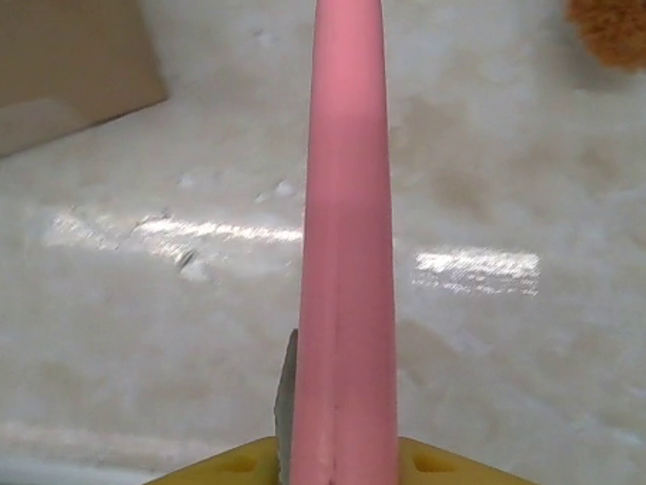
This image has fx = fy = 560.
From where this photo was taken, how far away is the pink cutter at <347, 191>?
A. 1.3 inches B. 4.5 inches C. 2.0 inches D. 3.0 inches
D.
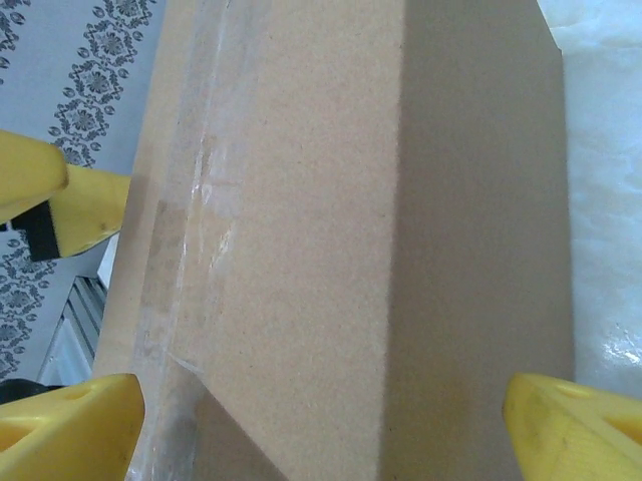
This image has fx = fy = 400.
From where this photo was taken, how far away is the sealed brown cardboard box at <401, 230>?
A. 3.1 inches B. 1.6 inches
A.
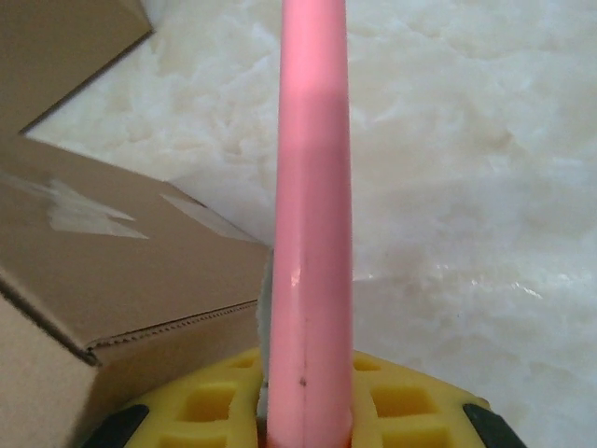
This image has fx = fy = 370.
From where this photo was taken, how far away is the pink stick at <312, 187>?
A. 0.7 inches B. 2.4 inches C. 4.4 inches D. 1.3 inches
B.
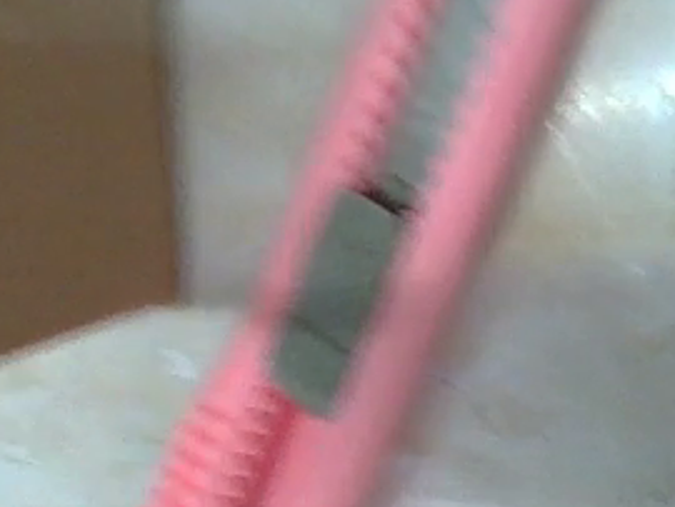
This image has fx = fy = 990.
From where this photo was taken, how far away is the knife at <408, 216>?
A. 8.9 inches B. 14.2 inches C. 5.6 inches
C.
